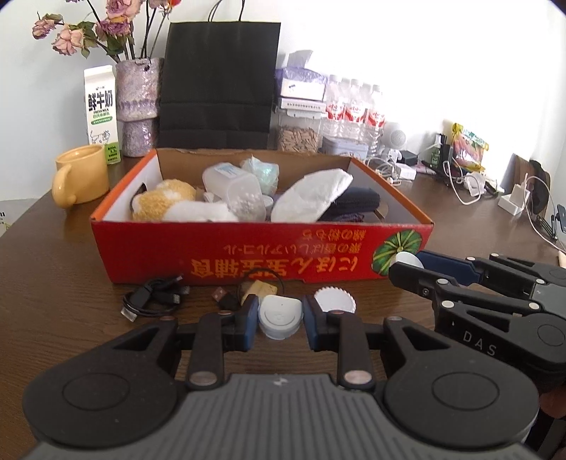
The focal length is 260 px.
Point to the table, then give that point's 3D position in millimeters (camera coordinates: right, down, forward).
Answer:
(63, 269), at (-243, 37, 219)

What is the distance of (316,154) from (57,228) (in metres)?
0.42

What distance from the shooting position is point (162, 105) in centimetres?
49.9

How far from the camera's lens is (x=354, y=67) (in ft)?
1.95

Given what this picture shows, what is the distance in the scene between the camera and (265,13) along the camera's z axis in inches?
19.26

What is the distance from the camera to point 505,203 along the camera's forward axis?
0.59 metres

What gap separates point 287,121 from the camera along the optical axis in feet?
1.82

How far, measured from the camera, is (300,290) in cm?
24.5

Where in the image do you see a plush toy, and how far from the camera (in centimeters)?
[166, 202], 24.8 centimeters

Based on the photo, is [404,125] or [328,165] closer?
[328,165]

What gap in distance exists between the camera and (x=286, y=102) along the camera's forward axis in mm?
495

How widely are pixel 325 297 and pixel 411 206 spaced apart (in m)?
0.15

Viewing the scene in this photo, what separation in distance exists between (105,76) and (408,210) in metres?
0.63

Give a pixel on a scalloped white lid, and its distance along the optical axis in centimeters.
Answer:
[334, 300], 21.8 centimeters

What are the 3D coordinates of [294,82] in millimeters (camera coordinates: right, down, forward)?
(27, -323, 490)

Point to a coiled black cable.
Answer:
[152, 297]

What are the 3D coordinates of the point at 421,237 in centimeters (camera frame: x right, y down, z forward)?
(14.4, 0.1, 24.5)

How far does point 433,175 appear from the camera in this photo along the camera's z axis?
0.71 metres

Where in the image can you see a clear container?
[235,191]

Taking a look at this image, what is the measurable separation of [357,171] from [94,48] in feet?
2.49

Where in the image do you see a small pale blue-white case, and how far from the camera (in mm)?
(280,317), 128 mm

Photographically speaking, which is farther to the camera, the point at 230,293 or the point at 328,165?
the point at 328,165

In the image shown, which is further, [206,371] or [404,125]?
[404,125]
